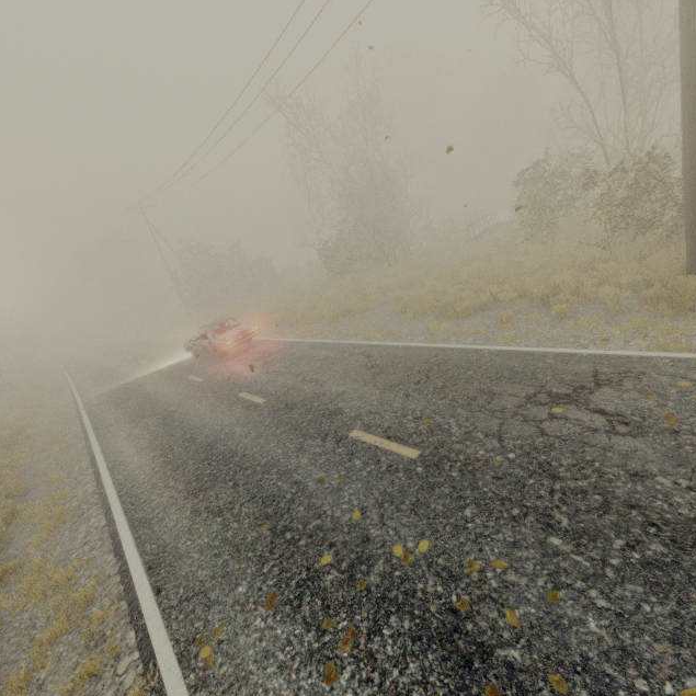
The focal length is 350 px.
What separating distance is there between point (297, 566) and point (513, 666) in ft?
7.86

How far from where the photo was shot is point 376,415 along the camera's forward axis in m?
6.52

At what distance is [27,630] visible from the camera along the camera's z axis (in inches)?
198

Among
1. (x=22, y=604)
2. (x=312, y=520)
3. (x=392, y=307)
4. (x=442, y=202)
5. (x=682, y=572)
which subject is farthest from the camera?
(x=442, y=202)

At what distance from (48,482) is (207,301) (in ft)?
95.0

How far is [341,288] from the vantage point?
21.4 meters

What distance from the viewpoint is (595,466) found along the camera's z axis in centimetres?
396

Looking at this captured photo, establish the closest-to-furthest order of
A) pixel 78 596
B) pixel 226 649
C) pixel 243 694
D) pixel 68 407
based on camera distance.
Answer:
pixel 243 694 < pixel 226 649 < pixel 78 596 < pixel 68 407

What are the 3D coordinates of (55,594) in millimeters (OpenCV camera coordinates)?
(-4601, 3873, 5525)

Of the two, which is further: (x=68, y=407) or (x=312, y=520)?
(x=68, y=407)

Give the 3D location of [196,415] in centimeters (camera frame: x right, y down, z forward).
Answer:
(-420, 188, 974)

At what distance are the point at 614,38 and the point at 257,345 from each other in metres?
15.6

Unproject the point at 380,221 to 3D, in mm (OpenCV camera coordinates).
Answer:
(2002, -7718, 21436)

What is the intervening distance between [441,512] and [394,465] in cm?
112

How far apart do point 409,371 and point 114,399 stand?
13562 mm

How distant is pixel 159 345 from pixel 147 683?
24.6 m

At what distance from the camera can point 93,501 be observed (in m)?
7.79

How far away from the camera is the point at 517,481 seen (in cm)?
412

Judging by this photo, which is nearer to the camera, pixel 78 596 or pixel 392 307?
pixel 78 596

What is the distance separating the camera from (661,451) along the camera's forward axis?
3860mm

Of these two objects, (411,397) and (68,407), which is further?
(68,407)
